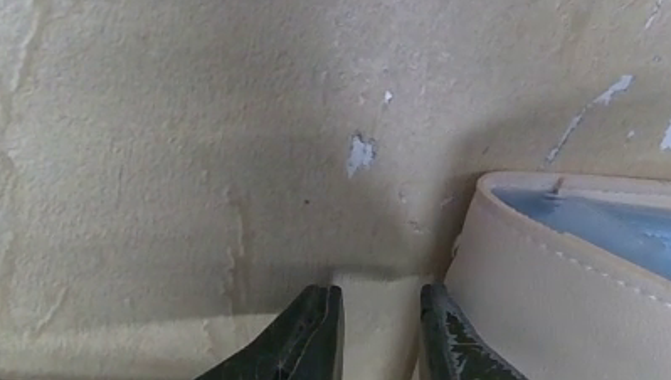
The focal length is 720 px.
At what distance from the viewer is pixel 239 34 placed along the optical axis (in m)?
0.119

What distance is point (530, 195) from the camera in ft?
0.491

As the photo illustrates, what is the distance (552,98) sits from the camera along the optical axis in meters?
0.139

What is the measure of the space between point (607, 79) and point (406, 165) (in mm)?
44

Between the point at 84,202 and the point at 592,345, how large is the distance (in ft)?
0.321

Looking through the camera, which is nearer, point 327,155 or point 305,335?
point 305,335

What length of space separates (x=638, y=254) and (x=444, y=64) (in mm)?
63

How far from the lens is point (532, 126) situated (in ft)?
0.466

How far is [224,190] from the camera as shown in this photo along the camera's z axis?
0.441 feet

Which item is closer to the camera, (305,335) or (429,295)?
(305,335)

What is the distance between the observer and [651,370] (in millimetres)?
132

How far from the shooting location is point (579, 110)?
5.59 inches

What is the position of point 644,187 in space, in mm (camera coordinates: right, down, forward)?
(70, -1, 157)

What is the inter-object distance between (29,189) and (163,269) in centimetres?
2.8

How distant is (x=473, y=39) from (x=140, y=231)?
6.9 centimetres

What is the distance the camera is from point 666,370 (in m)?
0.131

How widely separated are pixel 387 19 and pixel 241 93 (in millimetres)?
28

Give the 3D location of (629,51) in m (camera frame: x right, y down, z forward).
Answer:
(0.059, -0.028, 0.137)

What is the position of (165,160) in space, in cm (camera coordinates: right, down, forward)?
(-2.9, -0.5, 12.9)

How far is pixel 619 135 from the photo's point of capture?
0.486ft

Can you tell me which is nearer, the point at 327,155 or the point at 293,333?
the point at 293,333
